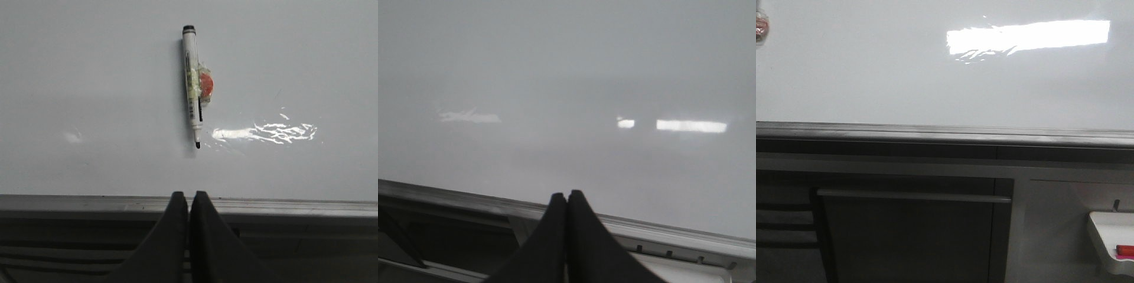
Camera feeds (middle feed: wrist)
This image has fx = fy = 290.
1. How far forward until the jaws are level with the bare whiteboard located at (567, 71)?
About 0.200 m along the axis.
